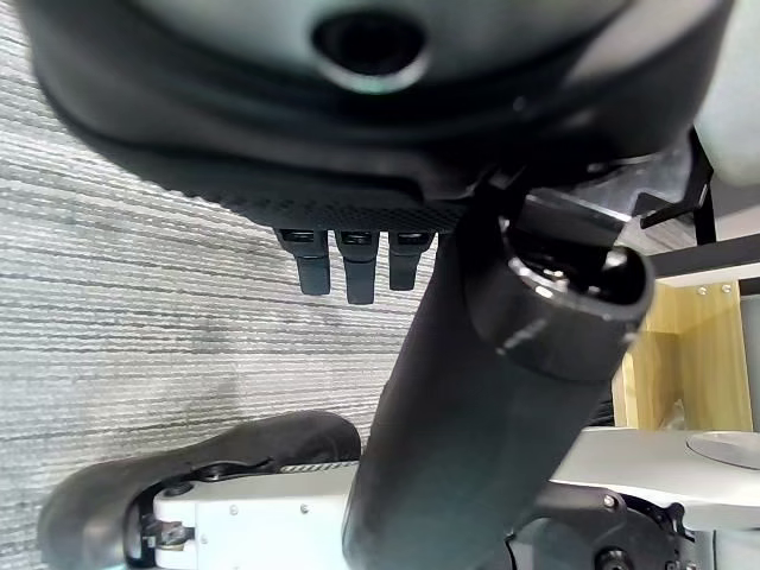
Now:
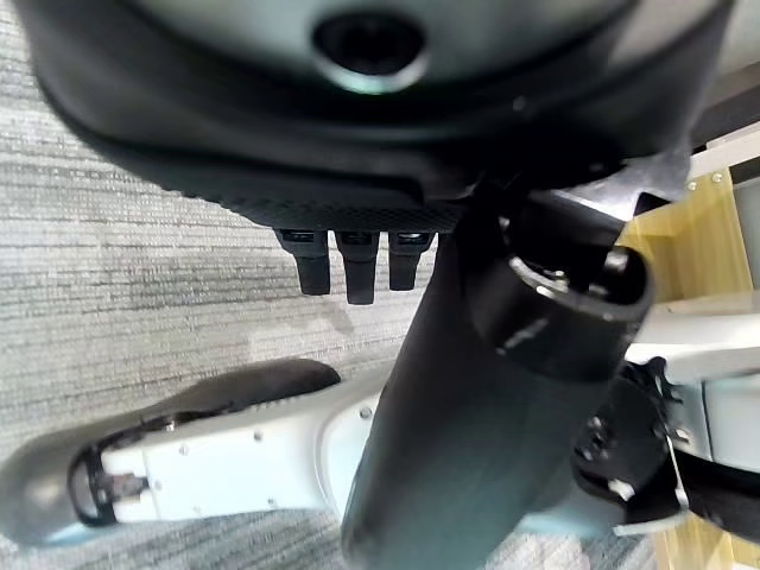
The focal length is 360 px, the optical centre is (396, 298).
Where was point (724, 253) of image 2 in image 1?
[726, 360]
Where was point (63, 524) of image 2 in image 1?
[115, 565]
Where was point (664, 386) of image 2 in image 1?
[679, 527]
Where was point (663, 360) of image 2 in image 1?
[681, 506]
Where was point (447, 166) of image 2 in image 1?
on the gripper
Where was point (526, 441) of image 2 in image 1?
on the gripper
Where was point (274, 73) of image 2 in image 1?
on the gripper
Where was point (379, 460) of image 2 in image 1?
on the gripper
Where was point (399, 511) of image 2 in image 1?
on the gripper
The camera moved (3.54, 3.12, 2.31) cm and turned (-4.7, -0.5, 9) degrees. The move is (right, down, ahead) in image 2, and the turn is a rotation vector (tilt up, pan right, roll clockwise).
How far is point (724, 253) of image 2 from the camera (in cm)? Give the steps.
In image 1: (726, 360)
Lens distortion: small
Without the rotation = (726, 360) rotated by (4.7, 0.5, -9) degrees = (734, 278)
Parallax in y = 278 − 253 = 25 px
Pixels from centre = 278 − 298 = -20 px
Depth = (focal length × move down − pixels from centre × move ahead) / parallax = (360 × 3.12 − (-20) × 2.31) / 25 = (1123.2 − (-46.2)) / 25 = 1169.4 / 25 = 46.8 cm
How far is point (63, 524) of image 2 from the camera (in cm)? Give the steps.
In image 1: (115, 565)
Lens distortion: small
Without the rotation = (115, 565) rotated by (4.7, 0.5, -9) degrees = (176, 557)
Parallax in x = 176 − 63 = 113 px
Pixels from centre = 176 − 396 = -220 px
Depth = (focal length × move right − pixels from centre × move ahead) / parallax = (360 × 3.54 − (-220) × 2.31) / 113 = (1274.4 − (-508.2)) / 113 = 1782.6 / 113 = 15.8 cm
